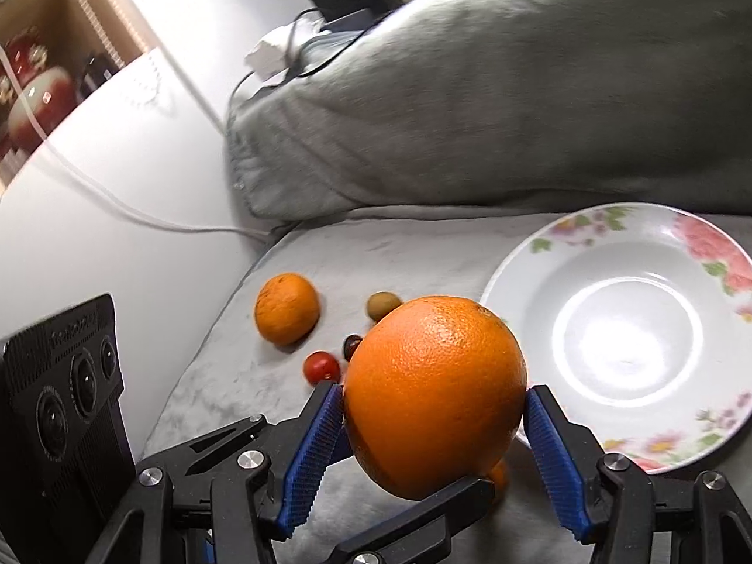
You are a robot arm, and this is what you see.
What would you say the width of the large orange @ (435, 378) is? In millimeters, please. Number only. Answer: 62
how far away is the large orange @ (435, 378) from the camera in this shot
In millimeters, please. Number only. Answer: 99
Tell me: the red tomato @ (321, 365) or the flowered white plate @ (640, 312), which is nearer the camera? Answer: flowered white plate
